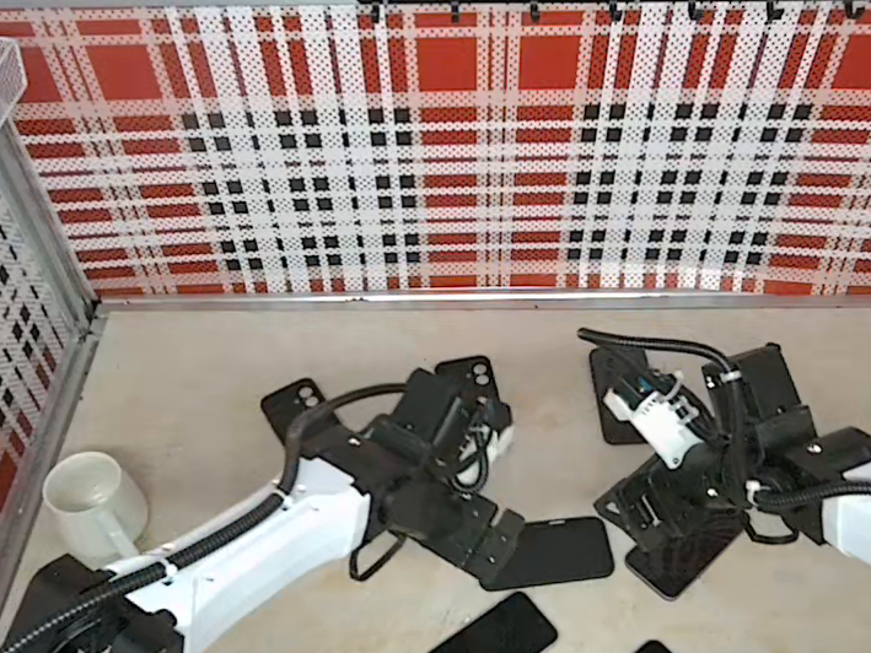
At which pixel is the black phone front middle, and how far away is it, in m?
(514, 631), 0.930 m
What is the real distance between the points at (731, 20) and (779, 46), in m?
0.067
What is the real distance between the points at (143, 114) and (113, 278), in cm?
27.5
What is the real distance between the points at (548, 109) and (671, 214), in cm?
24.2
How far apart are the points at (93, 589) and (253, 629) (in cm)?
49.7
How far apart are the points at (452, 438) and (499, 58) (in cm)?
50.2
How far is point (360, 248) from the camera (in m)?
1.235
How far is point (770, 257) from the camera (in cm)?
124.6
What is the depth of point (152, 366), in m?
1.179
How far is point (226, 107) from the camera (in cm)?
104.6
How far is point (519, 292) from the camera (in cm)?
128.4
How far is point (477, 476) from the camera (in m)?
0.784
